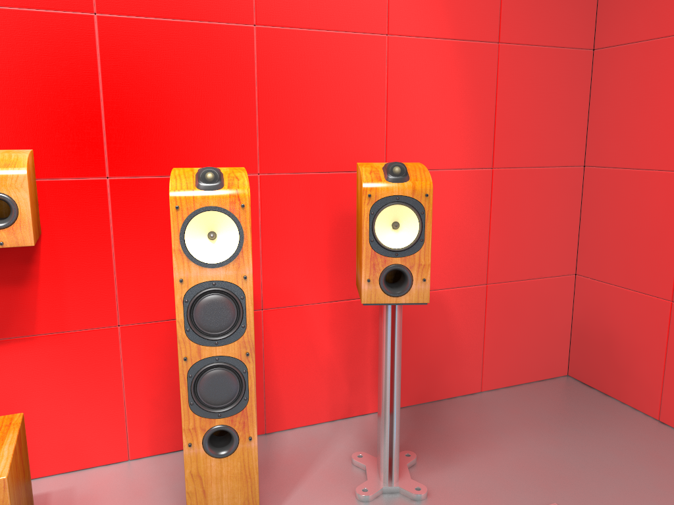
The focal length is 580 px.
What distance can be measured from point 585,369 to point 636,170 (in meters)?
0.94

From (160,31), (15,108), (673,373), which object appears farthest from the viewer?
(673,373)

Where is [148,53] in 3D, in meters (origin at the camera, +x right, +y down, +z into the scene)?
(-0.60, -0.63, 1.86)

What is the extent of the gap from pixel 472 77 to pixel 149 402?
1736 millimetres

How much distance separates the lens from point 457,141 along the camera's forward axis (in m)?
2.35

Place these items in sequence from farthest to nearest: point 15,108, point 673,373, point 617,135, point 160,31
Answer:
point 617,135, point 673,373, point 160,31, point 15,108

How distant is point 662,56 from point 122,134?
1998mm

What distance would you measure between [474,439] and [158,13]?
6.12 ft

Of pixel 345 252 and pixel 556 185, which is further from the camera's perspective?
pixel 556 185

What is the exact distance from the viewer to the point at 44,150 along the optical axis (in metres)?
1.80

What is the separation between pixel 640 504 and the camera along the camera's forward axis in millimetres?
1825

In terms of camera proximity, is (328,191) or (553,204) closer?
(328,191)

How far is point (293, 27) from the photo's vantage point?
202cm

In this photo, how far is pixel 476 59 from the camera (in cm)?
231

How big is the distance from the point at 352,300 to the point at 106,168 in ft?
3.33

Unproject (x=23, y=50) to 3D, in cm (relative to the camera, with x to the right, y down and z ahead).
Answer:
(-93, -60, 173)

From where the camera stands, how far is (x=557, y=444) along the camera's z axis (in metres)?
2.18

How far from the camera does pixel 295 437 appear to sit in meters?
2.23

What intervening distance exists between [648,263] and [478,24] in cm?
117

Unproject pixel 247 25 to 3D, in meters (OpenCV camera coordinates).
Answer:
(-0.30, -0.76, 1.96)

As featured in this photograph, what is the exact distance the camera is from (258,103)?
6.63 feet

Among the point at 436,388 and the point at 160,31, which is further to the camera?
the point at 436,388

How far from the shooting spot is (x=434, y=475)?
6.51ft
